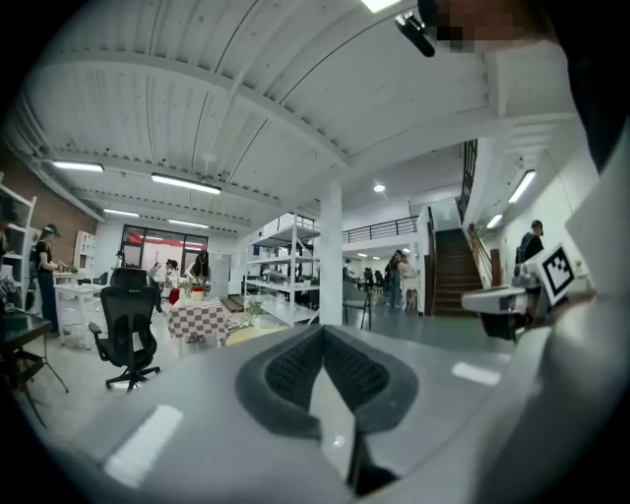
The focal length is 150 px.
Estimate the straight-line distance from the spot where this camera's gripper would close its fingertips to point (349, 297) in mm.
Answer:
2192

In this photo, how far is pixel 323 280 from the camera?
202.9cm

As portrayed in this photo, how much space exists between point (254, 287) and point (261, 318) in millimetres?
3482

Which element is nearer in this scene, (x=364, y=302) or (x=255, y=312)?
(x=255, y=312)

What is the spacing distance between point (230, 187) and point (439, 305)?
16.185 ft

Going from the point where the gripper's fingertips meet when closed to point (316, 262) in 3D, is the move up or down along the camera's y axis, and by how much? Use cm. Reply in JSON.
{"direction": "down", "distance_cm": 10.9}

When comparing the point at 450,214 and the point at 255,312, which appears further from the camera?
the point at 450,214

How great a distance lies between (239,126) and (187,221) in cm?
351.1

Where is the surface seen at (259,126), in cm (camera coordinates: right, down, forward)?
(-70.3, -148.5, 139.0)

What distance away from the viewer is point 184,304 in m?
1.38

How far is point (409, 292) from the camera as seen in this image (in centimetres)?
330.3

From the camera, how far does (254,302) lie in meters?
1.14

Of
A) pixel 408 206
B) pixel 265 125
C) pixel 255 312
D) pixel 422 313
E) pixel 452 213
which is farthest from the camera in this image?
pixel 408 206

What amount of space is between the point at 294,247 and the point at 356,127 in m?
1.66

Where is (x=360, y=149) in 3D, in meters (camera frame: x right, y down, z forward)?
(0.585, -1.413, 1.778)

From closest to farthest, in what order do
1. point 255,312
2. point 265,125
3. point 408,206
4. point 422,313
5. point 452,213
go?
point 255,312 < point 265,125 < point 422,313 < point 452,213 < point 408,206

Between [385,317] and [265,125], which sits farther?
[385,317]

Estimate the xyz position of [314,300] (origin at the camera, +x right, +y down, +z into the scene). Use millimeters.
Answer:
(-67, 848, 2441)

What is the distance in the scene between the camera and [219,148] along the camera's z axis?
5.296 ft

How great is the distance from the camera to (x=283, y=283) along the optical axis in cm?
246.5

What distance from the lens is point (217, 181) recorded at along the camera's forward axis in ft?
7.68

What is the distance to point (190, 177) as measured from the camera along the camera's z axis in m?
1.99

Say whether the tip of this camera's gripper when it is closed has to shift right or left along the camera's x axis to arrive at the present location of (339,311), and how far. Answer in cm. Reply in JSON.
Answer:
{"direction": "right", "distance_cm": 28.0}

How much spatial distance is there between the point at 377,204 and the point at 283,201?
19.533 ft

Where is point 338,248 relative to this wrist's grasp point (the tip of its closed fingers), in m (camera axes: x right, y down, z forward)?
(0.272, -0.087, 1.982)

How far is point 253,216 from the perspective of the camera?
13.939 ft

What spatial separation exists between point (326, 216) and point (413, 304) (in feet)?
10.43
